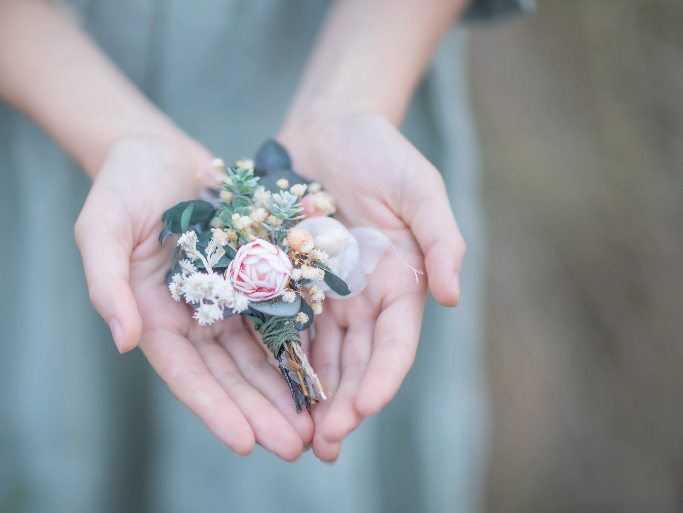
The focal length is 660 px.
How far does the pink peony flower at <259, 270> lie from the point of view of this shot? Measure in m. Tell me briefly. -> It's roughly 0.254 m from the lens.
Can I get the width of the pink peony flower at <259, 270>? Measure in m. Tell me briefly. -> I'd estimate 0.025 m.
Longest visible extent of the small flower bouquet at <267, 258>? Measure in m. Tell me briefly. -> Around 0.108 m, longest side.
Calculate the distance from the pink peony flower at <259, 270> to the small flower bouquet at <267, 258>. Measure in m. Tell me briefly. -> Best guess: 0.006 m.
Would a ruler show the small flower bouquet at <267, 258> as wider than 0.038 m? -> yes
